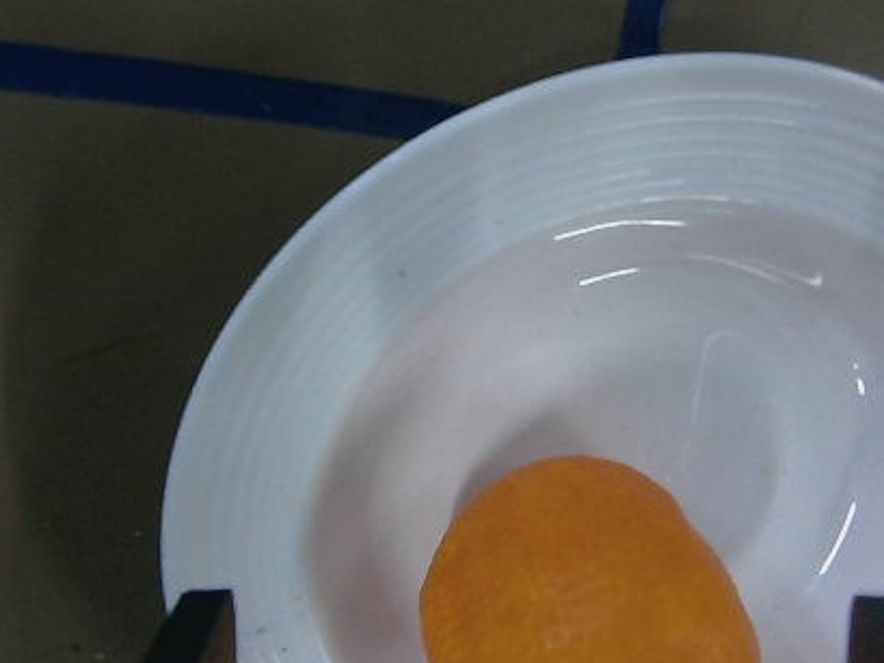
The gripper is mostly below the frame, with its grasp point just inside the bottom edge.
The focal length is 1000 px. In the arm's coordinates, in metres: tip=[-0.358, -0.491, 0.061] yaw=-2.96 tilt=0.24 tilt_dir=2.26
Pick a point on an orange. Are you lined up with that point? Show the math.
Orange: at (588, 633)
Going straight down, the gripper lands at: (472, 427)
Gap right in the picture: about 0.016 m
Gap up in the picture: about -0.020 m
Picture right, in the arm's axes = (cos(yaw), sin(yaw)) = (cos(-2.96), sin(-2.96)) = (-0.984, -0.181)
Picture up, in the arm's axes = (-sin(yaw), cos(yaw)) = (0.181, -0.984)
Move = gap right * picture right + gap up * picture up = 0.016 * (-0.984, -0.181) + (-0.020) * (0.181, -0.984) = (-0.019, 0.017) m
Target = tip + move = (-0.358, -0.491) + (-0.019, 0.017) = (-0.377, -0.474) m
Length of the move = sqrt((-0.019)^2 + 0.017^2) = 0.025 m
Lined up (within 0.02 m)? 0.025 >= 0.02, so no
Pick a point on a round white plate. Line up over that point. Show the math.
Round white plate: at (757, 279)
Going straight down, the gripper lands at: (472, 427)
Gap right in the picture: about 0.061 m
Gap up in the picture: about 0.035 m
Picture right, in the arm's axes = (cos(yaw), sin(yaw)) = (cos(-2.96), sin(-2.96)) = (-0.984, -0.181)
Picture up, in the arm's axes = (-sin(yaw), cos(yaw)) = (0.181, -0.984)
Move = gap right * picture right + gap up * picture up = 0.061 * (-0.984, -0.181) + 0.035 * (0.181, -0.984) = (-0.054, -0.045) m
Target = tip + move = (-0.358, -0.491) + (-0.054, -0.045) = (-0.412, -0.536) m
Length of the move = sqrt((-0.054)^2 + (-0.045)^2) = 0.070 m
Lined up before the move (within 0.02 m)? 0.070 >= 0.02, so no
